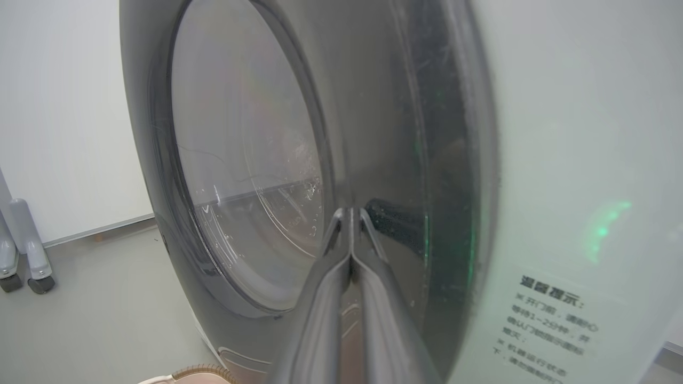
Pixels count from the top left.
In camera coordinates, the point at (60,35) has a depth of 677 mm.
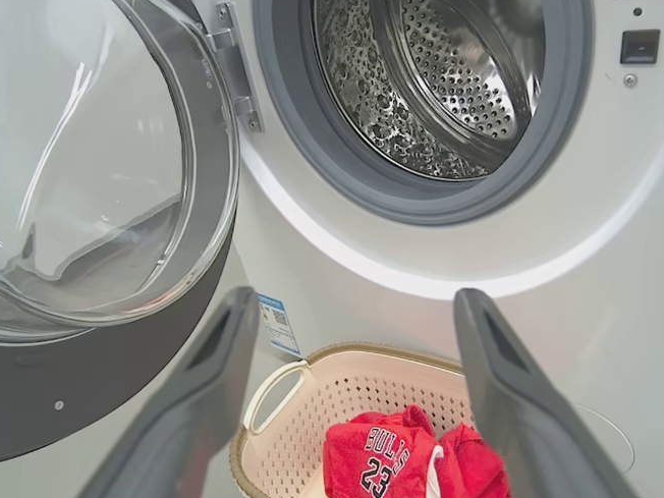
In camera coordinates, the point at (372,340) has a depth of 600 mm.
